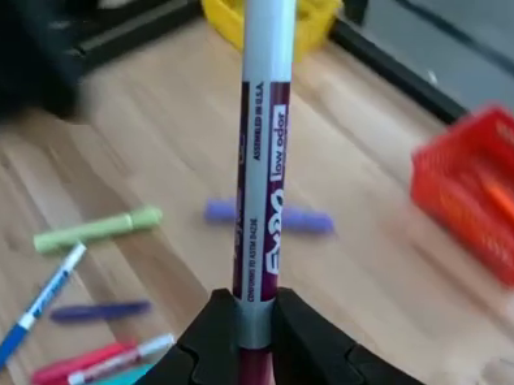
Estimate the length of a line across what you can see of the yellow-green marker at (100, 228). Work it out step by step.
Real span ≈ 12.4 cm
Endpoints: (34, 245), (162, 213)
Apparent span = sqrt((162 - 34)^2 + (245 - 213)^2) = 132 px
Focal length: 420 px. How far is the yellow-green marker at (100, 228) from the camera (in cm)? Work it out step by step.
Distance from the camera = focal length * real span / apparent span = 420 * 12.4 / 132 = 39.5 cm
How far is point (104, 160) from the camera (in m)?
0.460
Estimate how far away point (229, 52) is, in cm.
53.6
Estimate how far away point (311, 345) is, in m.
0.074
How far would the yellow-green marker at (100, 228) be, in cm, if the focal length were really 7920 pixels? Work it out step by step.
Distance from the camera = focal length * real span / apparent span = 7920 * 12.4 / 132 = 744.0 cm
